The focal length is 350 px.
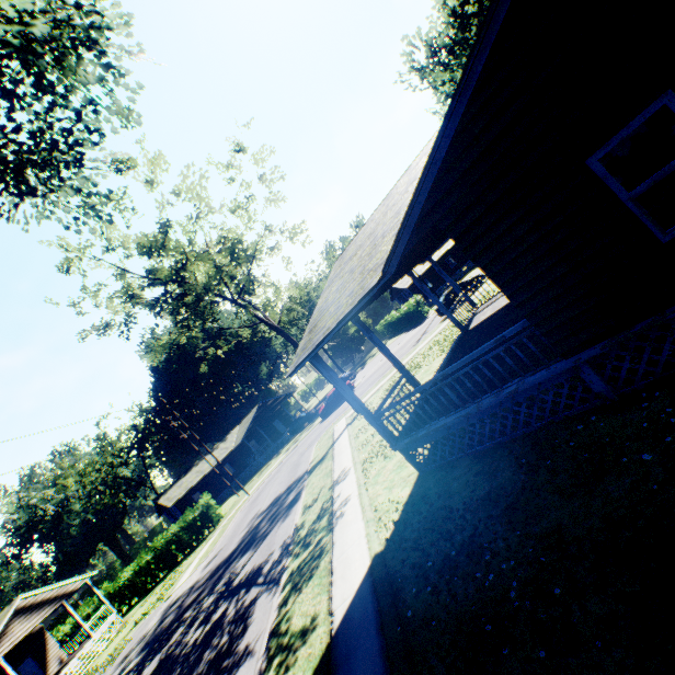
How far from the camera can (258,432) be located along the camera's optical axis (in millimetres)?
53386

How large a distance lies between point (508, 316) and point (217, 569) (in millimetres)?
18961

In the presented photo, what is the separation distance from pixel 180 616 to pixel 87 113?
75.8 feet

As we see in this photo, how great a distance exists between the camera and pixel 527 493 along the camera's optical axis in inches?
233

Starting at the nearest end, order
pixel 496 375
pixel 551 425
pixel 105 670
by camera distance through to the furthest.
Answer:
pixel 551 425, pixel 496 375, pixel 105 670

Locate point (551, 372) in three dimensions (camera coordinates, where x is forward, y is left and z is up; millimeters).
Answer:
(6380, -3929, -631)

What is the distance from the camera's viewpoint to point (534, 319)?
625cm

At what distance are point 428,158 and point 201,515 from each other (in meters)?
36.3

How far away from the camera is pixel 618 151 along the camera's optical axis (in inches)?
472

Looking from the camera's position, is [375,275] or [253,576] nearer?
[375,275]

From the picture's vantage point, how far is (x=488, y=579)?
16.8 feet

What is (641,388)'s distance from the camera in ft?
19.3

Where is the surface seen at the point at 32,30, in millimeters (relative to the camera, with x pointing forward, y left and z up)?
(10100, 8615, 8684)

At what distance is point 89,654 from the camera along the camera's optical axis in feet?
78.3

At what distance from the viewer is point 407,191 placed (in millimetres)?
9226

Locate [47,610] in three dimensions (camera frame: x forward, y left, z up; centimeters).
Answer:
(2476, 2048, -1933)

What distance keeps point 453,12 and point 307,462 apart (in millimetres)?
25858

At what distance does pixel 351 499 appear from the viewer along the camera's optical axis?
38.5 ft

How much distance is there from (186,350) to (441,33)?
59.6m

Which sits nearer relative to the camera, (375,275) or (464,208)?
(464,208)

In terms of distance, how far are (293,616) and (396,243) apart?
29.0ft

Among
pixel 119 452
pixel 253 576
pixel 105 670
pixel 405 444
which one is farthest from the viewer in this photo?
pixel 119 452

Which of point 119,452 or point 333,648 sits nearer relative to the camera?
point 333,648
